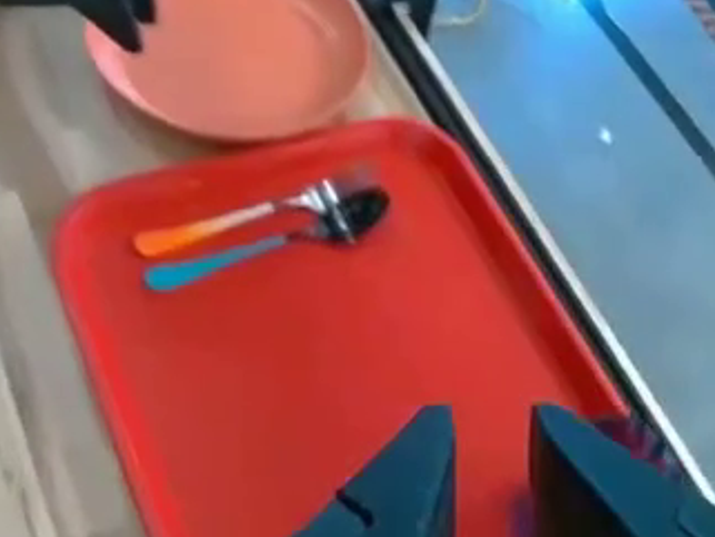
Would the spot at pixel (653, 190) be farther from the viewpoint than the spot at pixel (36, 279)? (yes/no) yes
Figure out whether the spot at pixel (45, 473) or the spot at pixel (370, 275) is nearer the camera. the spot at pixel (45, 473)
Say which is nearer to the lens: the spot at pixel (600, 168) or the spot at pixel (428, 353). the spot at pixel (428, 353)
